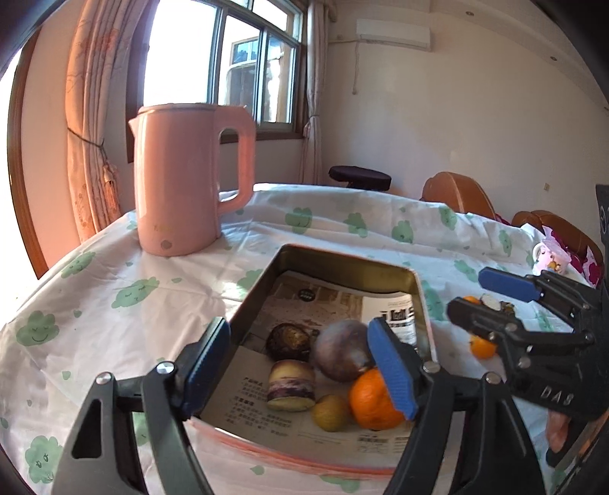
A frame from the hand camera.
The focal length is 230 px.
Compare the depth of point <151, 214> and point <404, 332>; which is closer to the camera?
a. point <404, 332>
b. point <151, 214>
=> a
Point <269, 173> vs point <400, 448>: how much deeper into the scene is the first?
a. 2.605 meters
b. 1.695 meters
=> b
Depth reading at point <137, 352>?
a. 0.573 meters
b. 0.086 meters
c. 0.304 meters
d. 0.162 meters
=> d
